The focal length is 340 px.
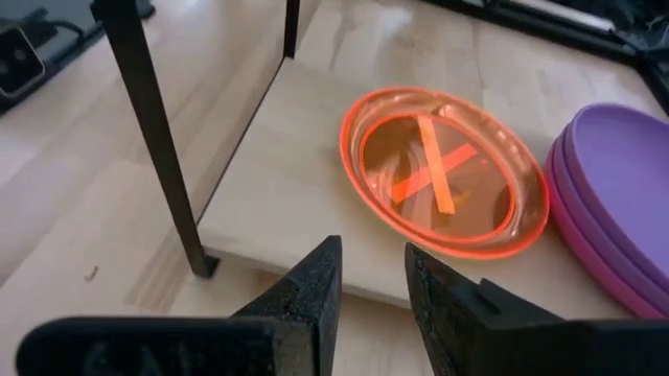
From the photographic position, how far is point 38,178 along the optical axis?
237 millimetres

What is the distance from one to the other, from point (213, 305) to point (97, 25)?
0.326m

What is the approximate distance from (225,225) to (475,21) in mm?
540

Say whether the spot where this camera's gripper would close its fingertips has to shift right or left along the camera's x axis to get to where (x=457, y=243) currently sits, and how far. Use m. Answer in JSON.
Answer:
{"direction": "right", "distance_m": 0.065}

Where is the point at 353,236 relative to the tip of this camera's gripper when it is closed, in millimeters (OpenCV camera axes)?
(0, 10, 100)

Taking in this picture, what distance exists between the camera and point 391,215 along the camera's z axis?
8.33 inches

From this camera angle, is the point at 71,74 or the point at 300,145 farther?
the point at 71,74

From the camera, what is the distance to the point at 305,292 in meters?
0.068

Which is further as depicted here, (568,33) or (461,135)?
(568,33)

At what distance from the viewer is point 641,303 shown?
193mm

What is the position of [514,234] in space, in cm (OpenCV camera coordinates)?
(11.7, 2.9, 22.3)

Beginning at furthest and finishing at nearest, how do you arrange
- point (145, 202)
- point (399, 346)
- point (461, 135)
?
point (461, 135)
point (145, 202)
point (399, 346)

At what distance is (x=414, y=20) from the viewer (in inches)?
19.75

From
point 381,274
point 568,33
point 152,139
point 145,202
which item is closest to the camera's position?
point 152,139

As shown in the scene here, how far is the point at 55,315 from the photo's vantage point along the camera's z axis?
191mm

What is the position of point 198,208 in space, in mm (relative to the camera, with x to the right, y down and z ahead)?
(-100, 13, 247)

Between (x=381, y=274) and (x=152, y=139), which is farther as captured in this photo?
(x=381, y=274)

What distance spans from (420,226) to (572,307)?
0.106 m

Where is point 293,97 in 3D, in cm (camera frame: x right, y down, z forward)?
(-3.5, -7.5, 27.6)

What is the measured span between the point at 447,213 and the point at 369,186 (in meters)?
0.057

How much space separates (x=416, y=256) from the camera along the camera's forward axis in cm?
9.2

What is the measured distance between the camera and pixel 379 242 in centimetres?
21.0

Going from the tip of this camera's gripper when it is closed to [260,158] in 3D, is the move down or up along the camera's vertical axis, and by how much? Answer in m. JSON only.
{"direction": "up", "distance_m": 0.040}

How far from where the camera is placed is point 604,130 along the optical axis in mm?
291

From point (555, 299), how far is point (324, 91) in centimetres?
22.5

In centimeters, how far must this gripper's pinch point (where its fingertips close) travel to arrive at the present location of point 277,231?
10.2

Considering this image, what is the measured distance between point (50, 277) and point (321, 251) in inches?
8.02
